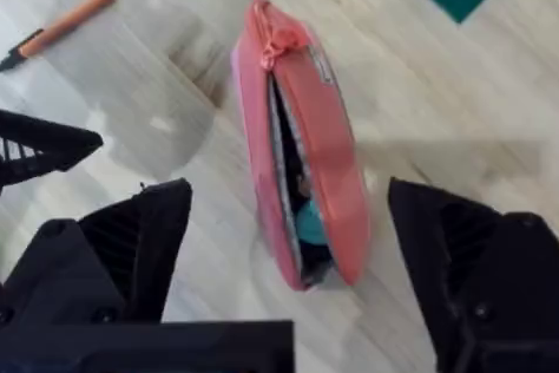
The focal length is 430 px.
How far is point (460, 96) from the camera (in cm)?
37.1
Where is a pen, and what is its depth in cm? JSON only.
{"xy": [44, 37], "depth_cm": 42.4}
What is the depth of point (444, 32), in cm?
37.2
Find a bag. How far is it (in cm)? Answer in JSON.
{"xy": [301, 143], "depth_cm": 30.0}
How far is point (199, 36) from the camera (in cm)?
40.7
